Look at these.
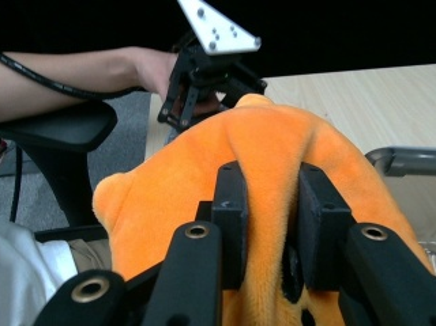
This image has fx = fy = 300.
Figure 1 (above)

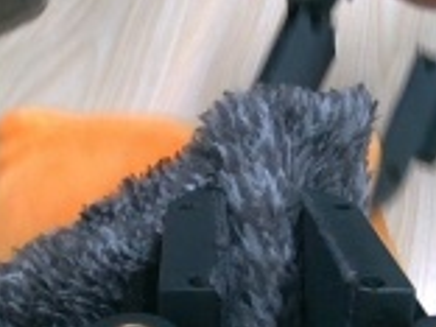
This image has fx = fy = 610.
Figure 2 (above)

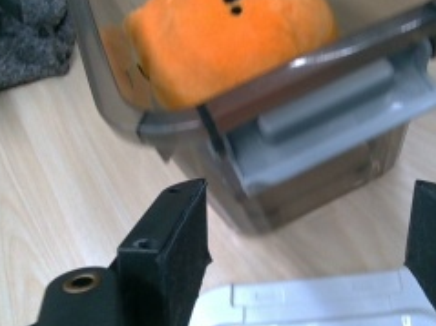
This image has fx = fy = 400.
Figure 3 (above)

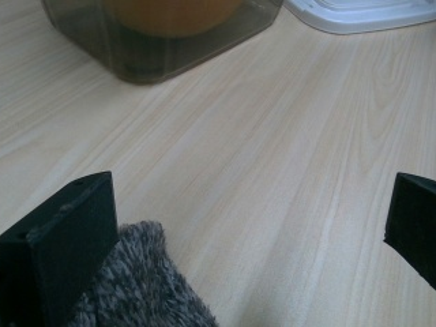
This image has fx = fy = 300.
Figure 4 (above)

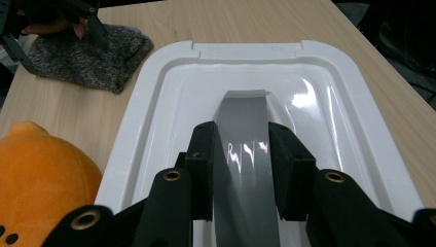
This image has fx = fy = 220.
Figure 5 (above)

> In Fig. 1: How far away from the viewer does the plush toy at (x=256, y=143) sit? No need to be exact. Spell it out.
Four inches
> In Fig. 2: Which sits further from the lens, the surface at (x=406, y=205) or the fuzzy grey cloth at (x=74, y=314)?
The surface at (x=406, y=205)
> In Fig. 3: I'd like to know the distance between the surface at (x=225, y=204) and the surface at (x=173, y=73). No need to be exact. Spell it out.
Three inches
